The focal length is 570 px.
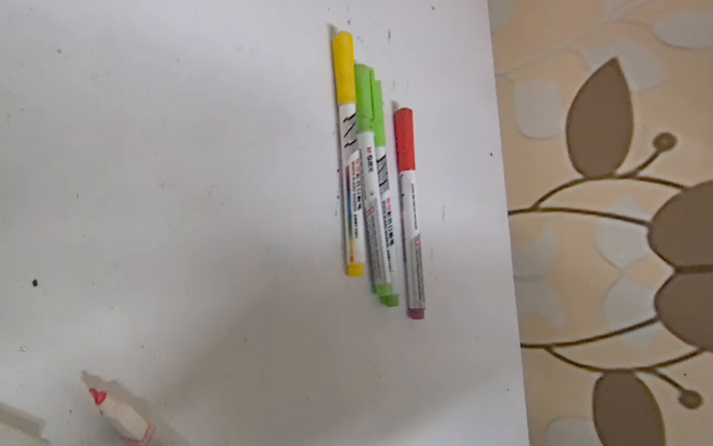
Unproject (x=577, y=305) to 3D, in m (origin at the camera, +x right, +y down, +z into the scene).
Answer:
(0.219, 0.086, 0.702)

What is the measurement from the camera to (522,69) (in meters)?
0.730

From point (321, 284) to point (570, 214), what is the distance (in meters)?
0.437

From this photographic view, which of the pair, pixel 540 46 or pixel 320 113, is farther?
pixel 540 46

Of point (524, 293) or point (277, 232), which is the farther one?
point (524, 293)

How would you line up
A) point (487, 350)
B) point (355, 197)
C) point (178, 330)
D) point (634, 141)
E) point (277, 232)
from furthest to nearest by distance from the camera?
point (634, 141) → point (487, 350) → point (355, 197) → point (277, 232) → point (178, 330)

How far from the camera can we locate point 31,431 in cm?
16.7

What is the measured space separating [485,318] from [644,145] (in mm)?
241

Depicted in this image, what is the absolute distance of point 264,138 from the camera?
0.305 metres

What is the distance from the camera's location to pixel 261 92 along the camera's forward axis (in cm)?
30.8

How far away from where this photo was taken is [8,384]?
162 millimetres

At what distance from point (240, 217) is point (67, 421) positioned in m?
0.129

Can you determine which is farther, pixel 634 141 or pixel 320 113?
pixel 634 141

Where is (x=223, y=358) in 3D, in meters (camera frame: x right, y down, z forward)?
(-0.062, 0.060, 0.258)

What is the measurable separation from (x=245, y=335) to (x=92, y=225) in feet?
0.331

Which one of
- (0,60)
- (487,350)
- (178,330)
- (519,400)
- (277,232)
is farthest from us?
(519,400)

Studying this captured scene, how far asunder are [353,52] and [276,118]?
0.087m

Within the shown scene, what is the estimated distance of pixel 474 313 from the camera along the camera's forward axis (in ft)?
1.799

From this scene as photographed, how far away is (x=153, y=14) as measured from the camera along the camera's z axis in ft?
0.794

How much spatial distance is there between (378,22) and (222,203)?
0.226m

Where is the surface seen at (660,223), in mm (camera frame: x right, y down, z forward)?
(277, 5, 671)

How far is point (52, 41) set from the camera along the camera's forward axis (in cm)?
19.3

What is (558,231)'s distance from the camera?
28.02 inches
